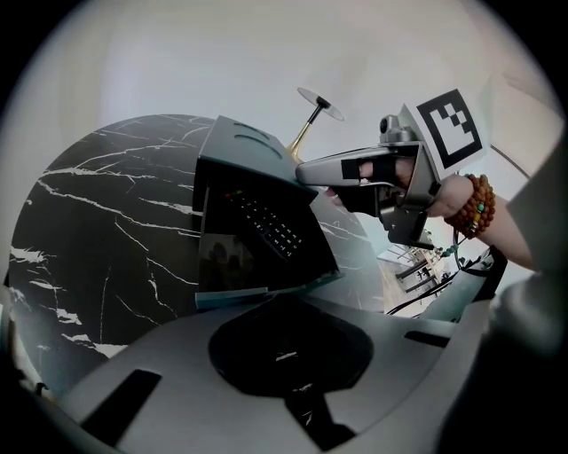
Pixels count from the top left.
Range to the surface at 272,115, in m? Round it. 0.47
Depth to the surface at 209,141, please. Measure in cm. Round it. 12
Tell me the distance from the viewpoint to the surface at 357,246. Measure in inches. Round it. 12
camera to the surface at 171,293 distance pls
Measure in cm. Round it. 8
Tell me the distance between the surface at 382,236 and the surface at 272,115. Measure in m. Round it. 1.46
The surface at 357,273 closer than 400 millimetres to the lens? Yep.
